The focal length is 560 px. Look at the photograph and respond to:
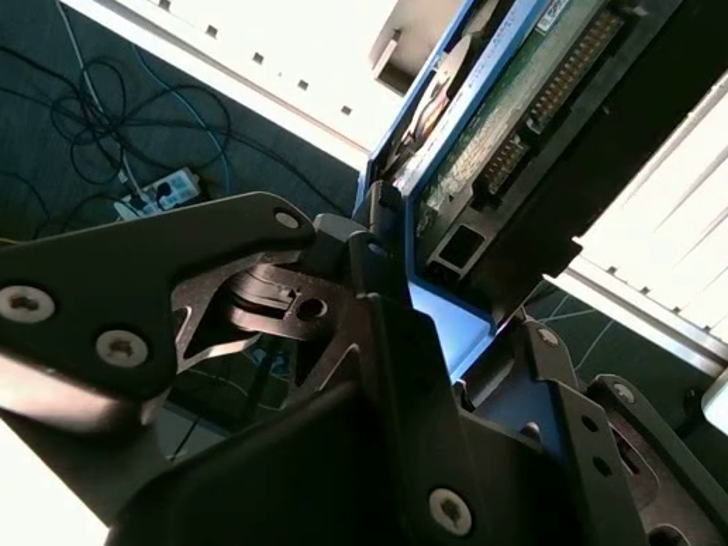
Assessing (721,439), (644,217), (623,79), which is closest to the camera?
(623,79)

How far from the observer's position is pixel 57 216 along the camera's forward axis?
56.65 inches

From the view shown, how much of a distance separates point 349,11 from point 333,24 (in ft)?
0.052

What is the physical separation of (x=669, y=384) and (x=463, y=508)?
5.761 feet

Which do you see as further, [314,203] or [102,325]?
[314,203]

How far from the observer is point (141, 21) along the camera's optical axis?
433mm

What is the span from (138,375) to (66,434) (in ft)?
0.036

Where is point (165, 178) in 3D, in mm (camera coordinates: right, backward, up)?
(-480, -1361, 230)

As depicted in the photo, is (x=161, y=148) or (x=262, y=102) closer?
(x=262, y=102)

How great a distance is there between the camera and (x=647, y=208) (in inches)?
18.49

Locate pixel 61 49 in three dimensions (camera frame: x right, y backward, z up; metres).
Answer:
(-0.661, -1.232, 0.488)

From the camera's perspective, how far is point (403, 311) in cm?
9.7

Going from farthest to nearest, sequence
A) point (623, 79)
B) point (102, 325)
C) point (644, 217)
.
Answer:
point (644, 217) → point (623, 79) → point (102, 325)

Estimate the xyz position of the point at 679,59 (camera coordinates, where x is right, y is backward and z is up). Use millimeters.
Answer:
(61, -106, 41)

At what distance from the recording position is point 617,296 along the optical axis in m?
0.517

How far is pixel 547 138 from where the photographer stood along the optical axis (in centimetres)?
11.9

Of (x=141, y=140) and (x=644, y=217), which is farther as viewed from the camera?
(x=141, y=140)

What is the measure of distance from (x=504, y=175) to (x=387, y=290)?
0.137ft

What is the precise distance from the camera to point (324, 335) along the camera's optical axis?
12.4cm

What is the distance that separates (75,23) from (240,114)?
38.4 cm

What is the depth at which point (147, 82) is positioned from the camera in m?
1.259

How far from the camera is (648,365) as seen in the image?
1.537 meters

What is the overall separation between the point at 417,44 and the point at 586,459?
380 mm
